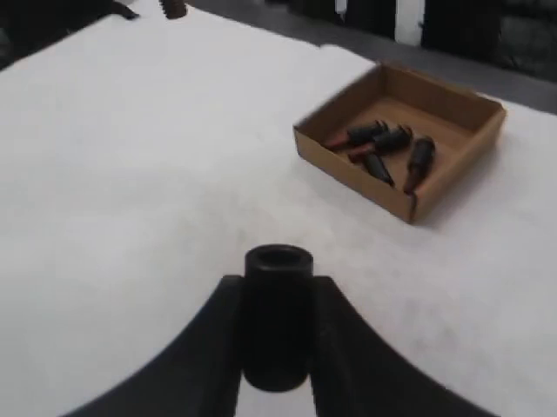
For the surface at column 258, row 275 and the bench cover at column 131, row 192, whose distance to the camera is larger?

The bench cover at column 131, row 192.

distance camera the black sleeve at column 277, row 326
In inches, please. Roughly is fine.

4 inches.

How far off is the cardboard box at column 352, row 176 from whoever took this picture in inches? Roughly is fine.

16 inches.

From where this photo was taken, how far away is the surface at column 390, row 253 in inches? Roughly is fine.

15 inches.

